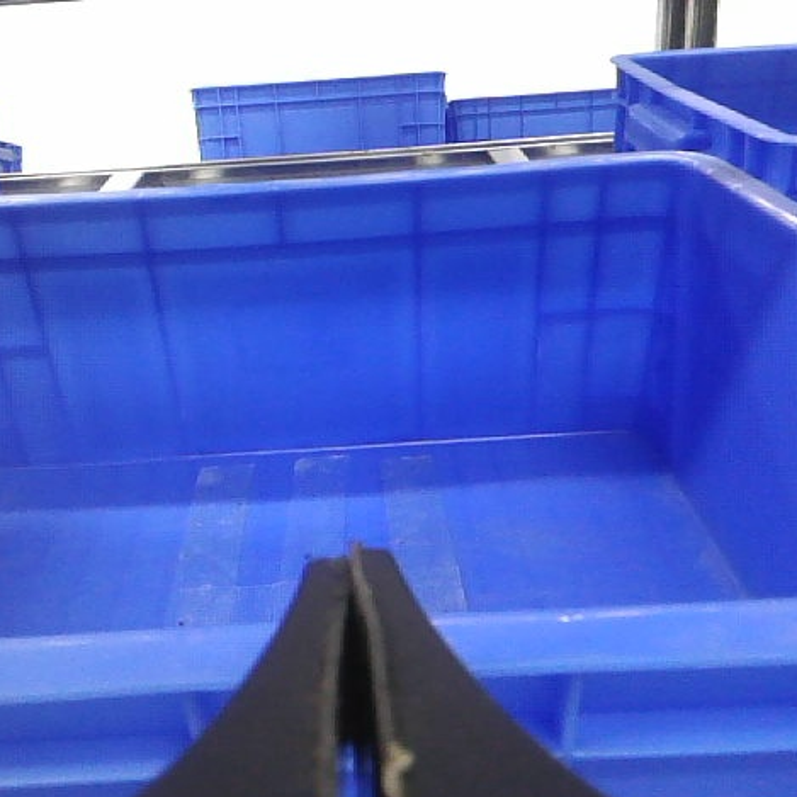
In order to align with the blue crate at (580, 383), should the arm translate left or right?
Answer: Right
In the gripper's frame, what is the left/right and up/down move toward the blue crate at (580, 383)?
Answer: Right by 13.3 cm; down by 9.2 cm
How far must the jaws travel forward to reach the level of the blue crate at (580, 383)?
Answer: 34.7 cm
